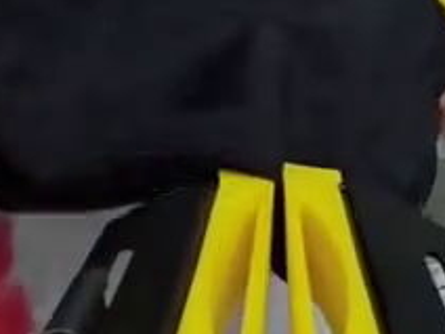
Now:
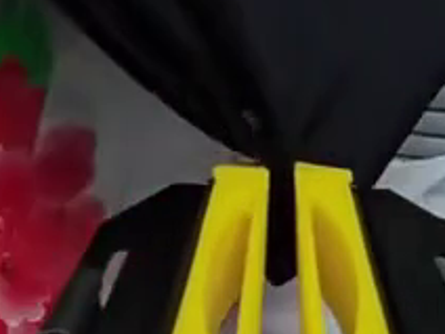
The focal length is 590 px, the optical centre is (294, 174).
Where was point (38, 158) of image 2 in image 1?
out of view
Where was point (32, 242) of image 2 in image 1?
out of view
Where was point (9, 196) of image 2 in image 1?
out of view
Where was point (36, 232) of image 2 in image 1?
out of view
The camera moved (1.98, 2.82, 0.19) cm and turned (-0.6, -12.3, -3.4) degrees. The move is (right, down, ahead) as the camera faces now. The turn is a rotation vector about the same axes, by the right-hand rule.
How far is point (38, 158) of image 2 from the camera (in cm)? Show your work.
Same point in image 1: out of view, so can't triangulate
Estimated depth ≈ 22.2 cm
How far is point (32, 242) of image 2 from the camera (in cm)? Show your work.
Same point in image 1: out of view, so can't triangulate
Estimated depth ≈ 22.3 cm
